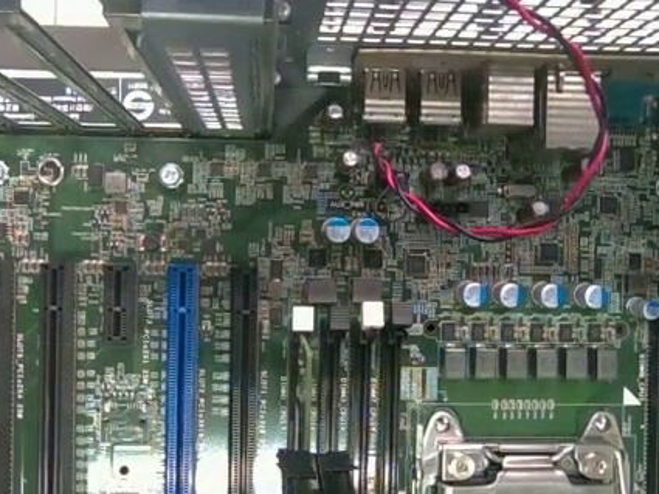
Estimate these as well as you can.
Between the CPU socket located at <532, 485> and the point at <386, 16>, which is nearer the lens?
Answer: point at <386, 16>
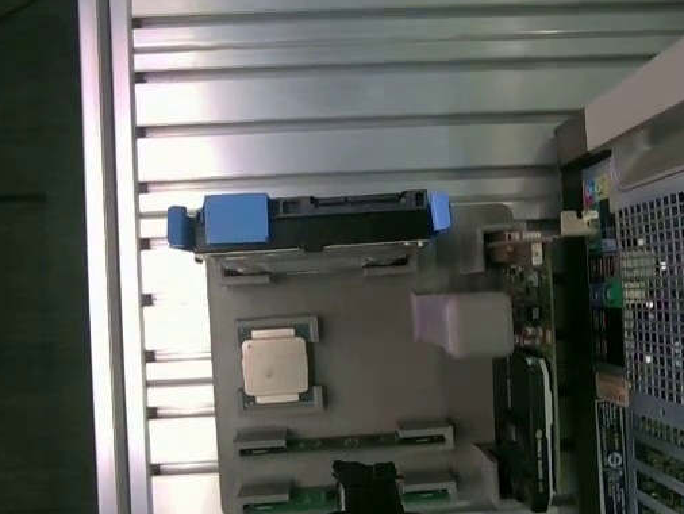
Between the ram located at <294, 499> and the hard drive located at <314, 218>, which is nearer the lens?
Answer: hard drive
